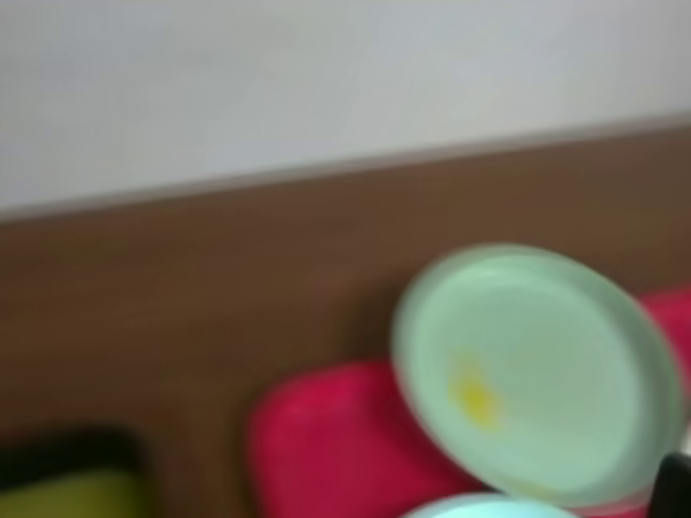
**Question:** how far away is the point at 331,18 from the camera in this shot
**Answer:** About 53.3 centimeters.

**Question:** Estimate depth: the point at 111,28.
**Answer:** Around 48.3 centimeters.

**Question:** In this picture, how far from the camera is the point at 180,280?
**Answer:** I'd estimate 53.1 centimeters.

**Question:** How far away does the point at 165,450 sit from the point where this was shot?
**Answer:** 42.7 centimeters from the camera.

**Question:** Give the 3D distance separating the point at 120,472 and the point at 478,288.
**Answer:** Approximately 27.3 centimeters.

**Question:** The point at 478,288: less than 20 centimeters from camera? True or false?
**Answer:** false

